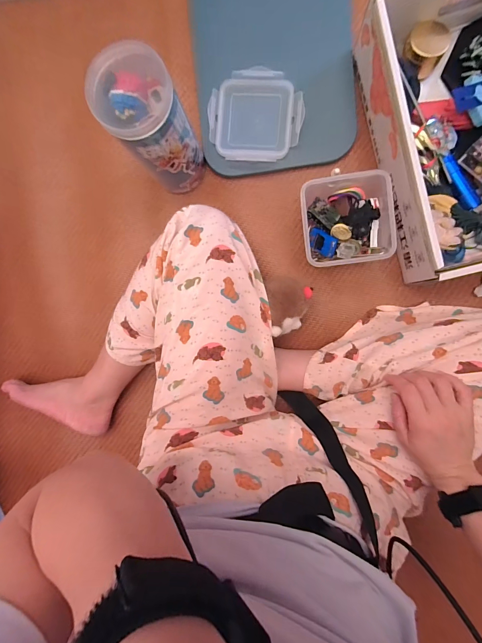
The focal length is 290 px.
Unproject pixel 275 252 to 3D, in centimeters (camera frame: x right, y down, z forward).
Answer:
(6.0, -12.1, 51.6)

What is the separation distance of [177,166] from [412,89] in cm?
36.6

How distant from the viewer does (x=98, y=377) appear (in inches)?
19.17

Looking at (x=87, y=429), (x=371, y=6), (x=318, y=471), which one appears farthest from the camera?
(x=87, y=429)

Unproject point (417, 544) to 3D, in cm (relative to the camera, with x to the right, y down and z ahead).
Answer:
(31.0, 39.1, 51.6)

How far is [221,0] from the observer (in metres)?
0.559

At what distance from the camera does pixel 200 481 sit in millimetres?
328

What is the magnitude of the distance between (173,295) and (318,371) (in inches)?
10.00

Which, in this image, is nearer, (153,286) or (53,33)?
(153,286)

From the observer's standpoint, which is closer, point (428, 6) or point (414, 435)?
point (414, 435)

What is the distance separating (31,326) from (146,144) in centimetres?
41.8

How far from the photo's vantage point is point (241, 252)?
439mm

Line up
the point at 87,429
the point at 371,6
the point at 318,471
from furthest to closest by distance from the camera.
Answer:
the point at 87,429, the point at 371,6, the point at 318,471

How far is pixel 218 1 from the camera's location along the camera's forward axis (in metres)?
0.561

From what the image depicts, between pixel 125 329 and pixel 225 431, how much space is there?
0.219 metres

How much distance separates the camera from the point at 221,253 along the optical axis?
419mm

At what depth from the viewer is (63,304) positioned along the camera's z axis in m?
0.561

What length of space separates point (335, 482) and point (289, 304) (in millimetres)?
239

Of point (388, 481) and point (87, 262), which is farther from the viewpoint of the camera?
point (87, 262)

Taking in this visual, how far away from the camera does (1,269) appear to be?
0.549m

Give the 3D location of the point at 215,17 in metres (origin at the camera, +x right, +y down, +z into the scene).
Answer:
(-0.048, -0.574, 0.555)

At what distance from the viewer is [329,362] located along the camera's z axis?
463 mm

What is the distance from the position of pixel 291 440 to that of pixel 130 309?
0.992 feet
